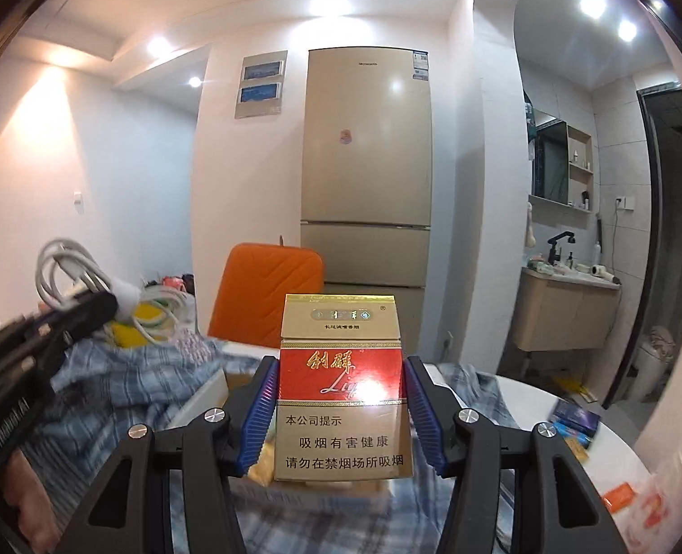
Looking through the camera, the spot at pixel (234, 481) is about 19 centimetres away.
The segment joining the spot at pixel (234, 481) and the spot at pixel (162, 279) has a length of 326 centimetres.
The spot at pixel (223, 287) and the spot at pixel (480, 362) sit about 122 centimetres from each other.
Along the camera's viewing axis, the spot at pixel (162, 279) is 276 centimetres out.
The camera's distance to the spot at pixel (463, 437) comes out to 7 centimetres.
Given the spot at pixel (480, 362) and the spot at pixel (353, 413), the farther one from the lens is the spot at pixel (480, 362).
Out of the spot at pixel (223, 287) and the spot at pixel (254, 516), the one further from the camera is the spot at pixel (223, 287).
